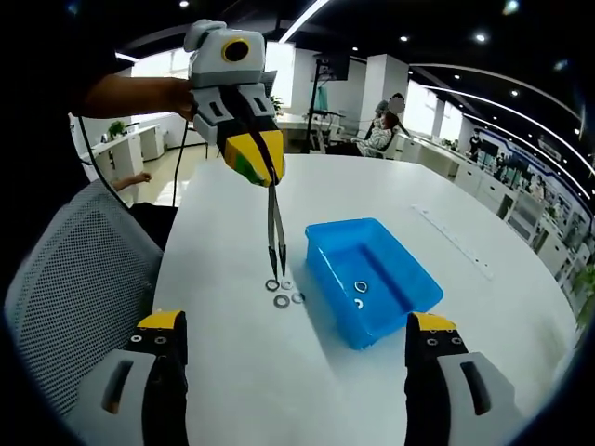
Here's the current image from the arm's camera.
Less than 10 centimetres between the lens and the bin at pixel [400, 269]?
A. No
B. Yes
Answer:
A
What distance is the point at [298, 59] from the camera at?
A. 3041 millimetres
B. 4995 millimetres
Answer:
A
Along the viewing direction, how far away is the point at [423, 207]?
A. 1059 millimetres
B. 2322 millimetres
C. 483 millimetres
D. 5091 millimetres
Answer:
C
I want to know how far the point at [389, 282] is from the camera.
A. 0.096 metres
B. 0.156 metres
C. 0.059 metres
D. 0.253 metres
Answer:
D
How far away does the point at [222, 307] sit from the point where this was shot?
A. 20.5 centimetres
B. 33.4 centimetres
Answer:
A
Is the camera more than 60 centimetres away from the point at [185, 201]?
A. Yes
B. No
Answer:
B
